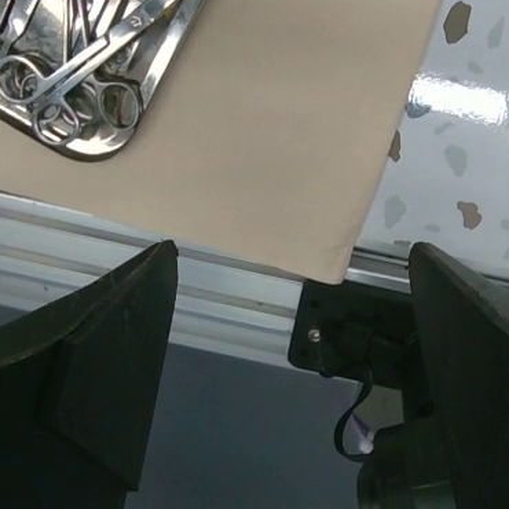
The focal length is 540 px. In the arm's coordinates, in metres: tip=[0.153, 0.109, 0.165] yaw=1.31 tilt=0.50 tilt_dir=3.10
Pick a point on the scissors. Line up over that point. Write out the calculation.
Scissors: pixel (43, 92)
Where the gripper would land: (329, 111)
Gap right in the image ≈ -0.158 m
Gap up in the image ≈ 0.010 m
Image right, in the arm's axes = (cos(yaw), sin(yaw)) = (cos(1.31), sin(1.31)) = (0.258, 0.966)
Image up, in the arm's axes = (-sin(yaw), cos(yaw)) = (-0.966, 0.258)
Move = gap right × image right + gap up × image up = -0.158 × (0.258, 0.966) + 0.010 × (-0.966, 0.258) = (-0.050, -0.150) m
Goal = tip + move = (0.153, 0.109) + (-0.050, -0.150) = (0.103, -0.041) m
Distance to move = √((-0.050)² + (-0.150)²) = 0.158 m
Lined up before the move (within 0.02 m)? 0.158 ≥ 0.02, so no
